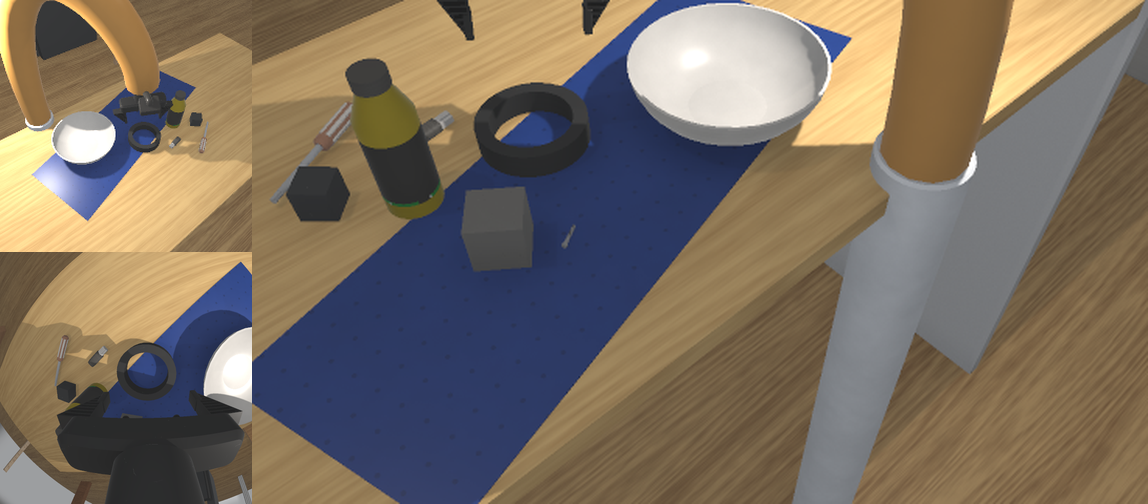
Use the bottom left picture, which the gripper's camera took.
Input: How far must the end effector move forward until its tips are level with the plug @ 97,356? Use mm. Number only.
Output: 106
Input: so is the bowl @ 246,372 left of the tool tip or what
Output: no
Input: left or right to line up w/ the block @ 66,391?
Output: left
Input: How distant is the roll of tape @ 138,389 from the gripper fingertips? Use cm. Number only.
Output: 10.7
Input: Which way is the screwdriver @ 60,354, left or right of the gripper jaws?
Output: left
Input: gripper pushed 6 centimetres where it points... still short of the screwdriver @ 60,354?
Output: yes
